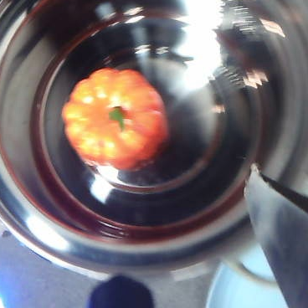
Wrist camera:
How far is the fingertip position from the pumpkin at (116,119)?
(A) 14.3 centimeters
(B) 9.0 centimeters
A
